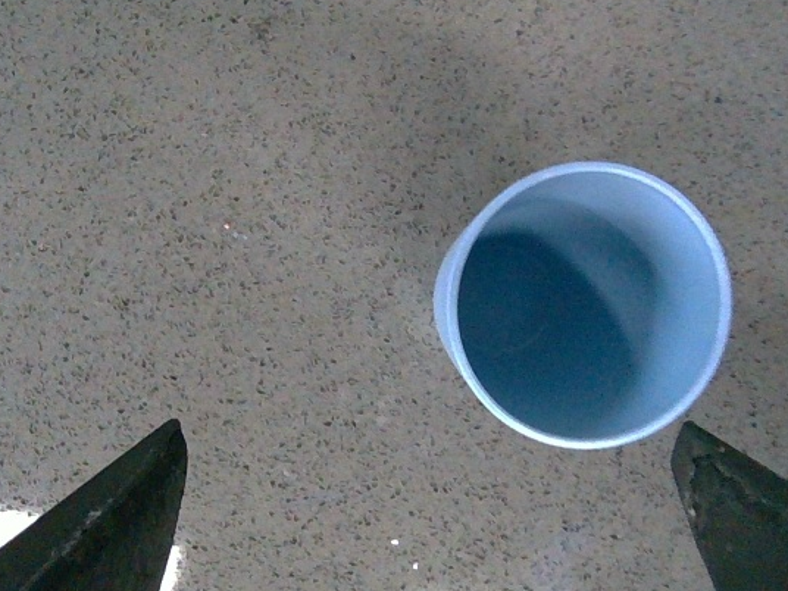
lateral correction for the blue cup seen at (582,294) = right
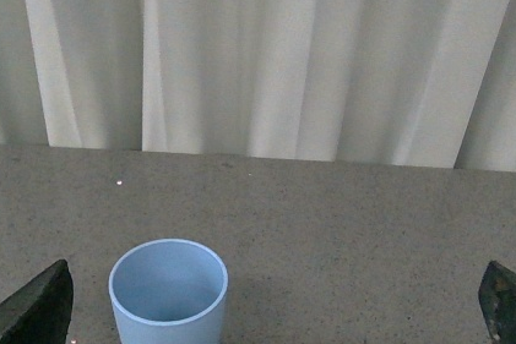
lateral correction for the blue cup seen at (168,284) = left
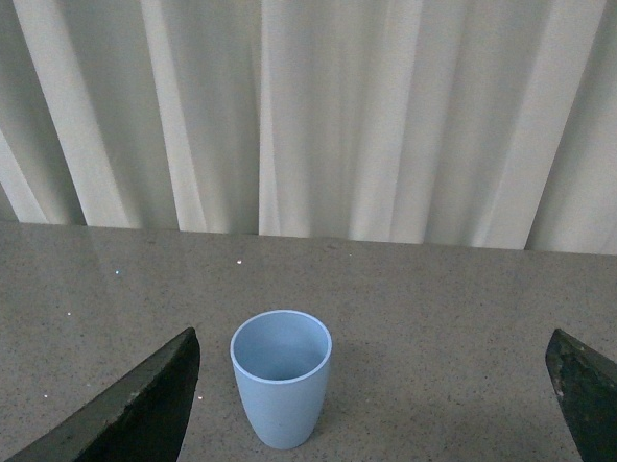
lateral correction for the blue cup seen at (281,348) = left
